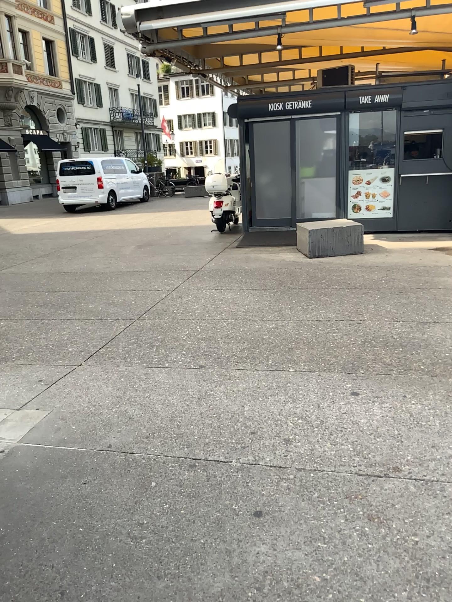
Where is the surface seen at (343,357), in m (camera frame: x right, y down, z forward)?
(0.85, 0.45, 3.58)

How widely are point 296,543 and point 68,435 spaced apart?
1.43 meters

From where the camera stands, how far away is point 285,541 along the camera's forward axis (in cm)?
192

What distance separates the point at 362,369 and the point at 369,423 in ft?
2.35

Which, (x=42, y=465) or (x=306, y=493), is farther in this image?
(x=42, y=465)

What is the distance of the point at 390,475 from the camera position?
2.26m

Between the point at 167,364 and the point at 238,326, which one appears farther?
the point at 238,326

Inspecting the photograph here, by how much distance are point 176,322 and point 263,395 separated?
5.52 ft

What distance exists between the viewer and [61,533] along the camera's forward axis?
2.02 meters

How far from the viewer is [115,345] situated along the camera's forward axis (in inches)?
163

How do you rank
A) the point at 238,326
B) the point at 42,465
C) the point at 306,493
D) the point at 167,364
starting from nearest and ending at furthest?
the point at 306,493 < the point at 42,465 < the point at 167,364 < the point at 238,326

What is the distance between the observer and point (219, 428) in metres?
2.75

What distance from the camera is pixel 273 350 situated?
3.81 metres

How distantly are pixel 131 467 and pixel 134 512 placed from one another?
1.08ft

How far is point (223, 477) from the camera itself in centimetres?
232

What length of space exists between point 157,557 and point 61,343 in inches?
107

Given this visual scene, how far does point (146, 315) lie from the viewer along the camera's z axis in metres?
4.86

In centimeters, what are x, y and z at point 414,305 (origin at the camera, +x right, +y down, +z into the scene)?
(173, 10, 459)

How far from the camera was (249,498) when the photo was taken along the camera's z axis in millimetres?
2168

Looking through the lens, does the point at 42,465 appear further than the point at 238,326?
No

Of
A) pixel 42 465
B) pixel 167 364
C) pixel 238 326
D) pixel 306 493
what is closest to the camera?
pixel 306 493

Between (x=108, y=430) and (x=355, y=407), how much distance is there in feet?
4.61

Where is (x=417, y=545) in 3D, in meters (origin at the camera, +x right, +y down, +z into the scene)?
(0.71, 0.93, 1.86)
